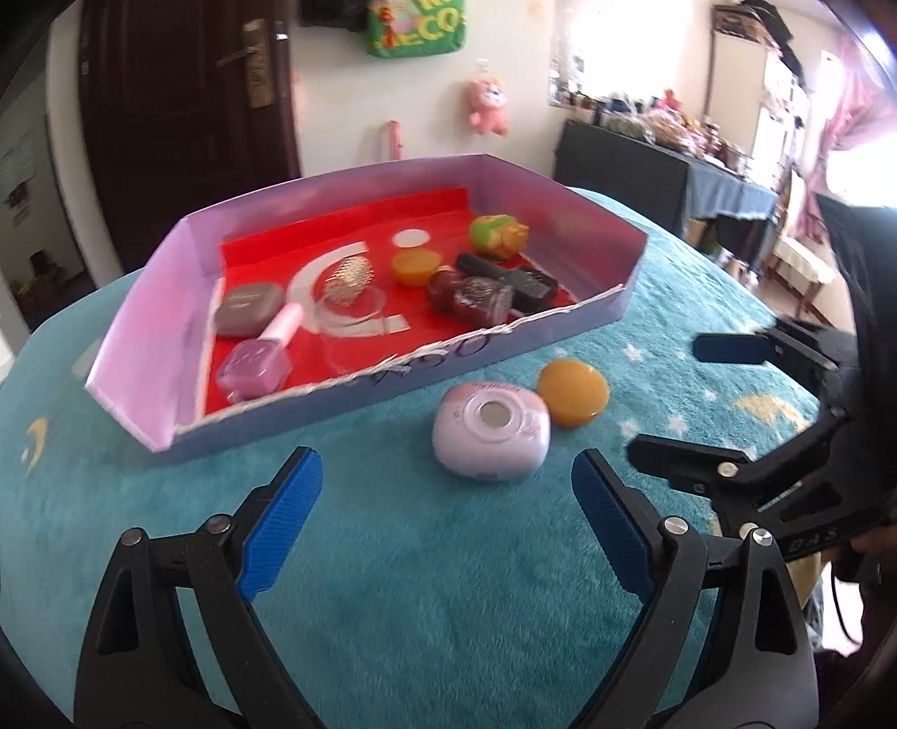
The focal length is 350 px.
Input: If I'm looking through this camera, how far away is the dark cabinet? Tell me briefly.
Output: It's roughly 100.0 cm from the lens.
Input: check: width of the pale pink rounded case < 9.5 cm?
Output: yes
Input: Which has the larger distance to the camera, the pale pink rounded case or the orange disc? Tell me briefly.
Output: I think the orange disc.
